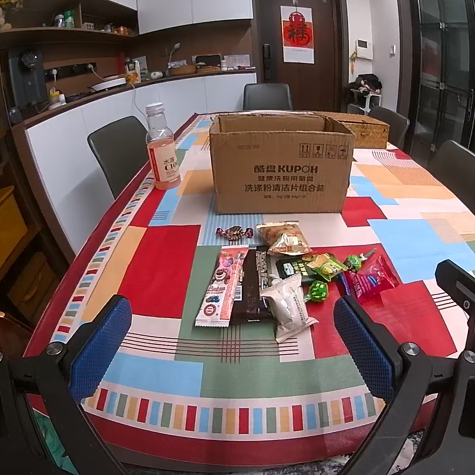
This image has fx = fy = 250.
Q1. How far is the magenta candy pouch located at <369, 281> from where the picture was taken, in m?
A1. 0.260 m

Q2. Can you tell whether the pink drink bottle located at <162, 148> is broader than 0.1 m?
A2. no

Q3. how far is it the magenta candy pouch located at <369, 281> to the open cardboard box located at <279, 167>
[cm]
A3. 21.8 cm

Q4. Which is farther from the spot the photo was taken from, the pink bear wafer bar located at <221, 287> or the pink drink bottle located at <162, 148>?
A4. the pink drink bottle

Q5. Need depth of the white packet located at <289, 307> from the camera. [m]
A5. 0.240 m

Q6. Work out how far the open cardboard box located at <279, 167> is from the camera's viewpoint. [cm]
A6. 37.7 cm

